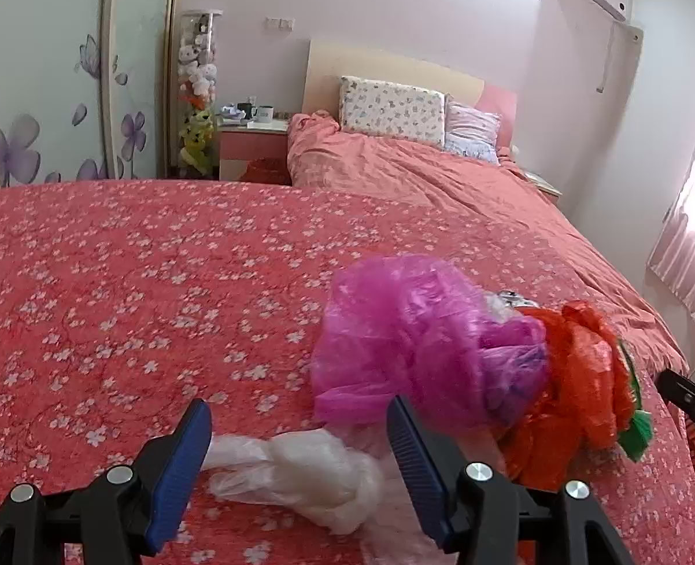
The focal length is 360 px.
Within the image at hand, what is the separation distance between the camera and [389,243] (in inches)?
14.81

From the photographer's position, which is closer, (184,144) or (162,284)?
(162,284)

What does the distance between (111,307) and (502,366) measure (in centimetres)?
25.3

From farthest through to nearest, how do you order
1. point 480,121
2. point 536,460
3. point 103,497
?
point 480,121 → point 536,460 → point 103,497

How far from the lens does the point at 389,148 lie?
1836 mm

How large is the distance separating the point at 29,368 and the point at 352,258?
0.283m

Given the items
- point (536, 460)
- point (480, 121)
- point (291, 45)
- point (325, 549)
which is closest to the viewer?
point (325, 549)

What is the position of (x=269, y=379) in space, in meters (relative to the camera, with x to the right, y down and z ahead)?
(-0.046, 0.058, 0.204)

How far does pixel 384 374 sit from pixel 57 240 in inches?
13.22

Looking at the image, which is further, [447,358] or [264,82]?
[264,82]

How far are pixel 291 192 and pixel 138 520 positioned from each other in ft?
1.391

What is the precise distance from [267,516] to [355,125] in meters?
2.081

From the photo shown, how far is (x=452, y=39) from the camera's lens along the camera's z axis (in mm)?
1956

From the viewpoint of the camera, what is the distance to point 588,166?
8.582 feet

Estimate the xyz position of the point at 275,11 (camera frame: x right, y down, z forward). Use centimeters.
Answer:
(-37.2, -171.1, 172.6)

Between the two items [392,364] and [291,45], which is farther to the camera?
[291,45]

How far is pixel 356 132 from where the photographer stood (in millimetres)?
1954

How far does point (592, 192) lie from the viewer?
2.634 m

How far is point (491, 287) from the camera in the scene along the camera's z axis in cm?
35.3

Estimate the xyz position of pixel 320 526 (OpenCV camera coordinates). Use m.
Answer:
(-0.010, 0.114, 0.139)

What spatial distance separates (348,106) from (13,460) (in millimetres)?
2144

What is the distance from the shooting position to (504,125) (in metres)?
2.267

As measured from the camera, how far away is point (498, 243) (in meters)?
0.451
